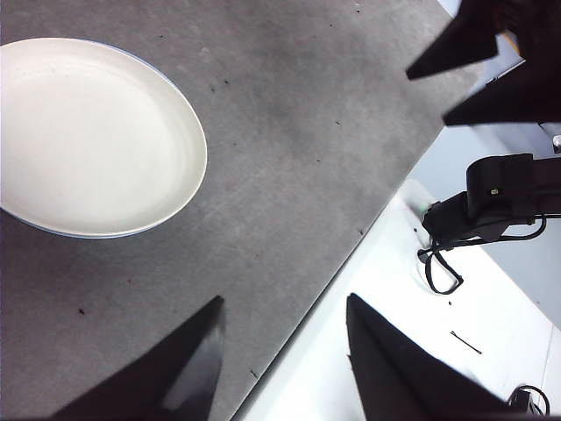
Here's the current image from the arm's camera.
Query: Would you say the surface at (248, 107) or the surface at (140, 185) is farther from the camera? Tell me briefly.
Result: That would be the surface at (248, 107).
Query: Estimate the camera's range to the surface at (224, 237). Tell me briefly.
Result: About 0.408 meters.
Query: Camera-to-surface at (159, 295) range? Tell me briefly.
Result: It's 0.355 meters away.
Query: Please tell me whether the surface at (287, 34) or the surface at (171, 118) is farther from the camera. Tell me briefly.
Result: The surface at (287, 34) is the farther one.
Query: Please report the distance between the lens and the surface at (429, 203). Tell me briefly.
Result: Approximately 0.591 meters.
